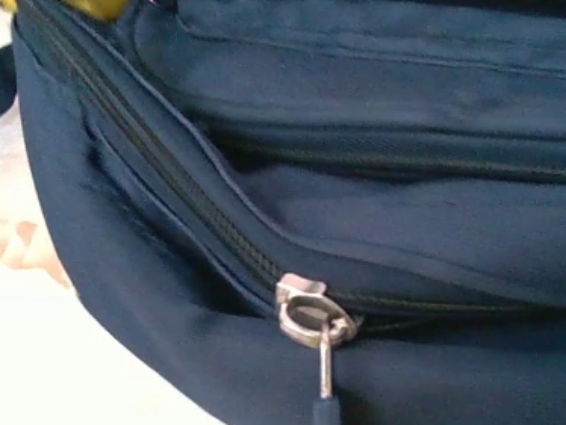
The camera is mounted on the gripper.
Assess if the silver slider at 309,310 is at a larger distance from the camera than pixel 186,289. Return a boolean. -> false
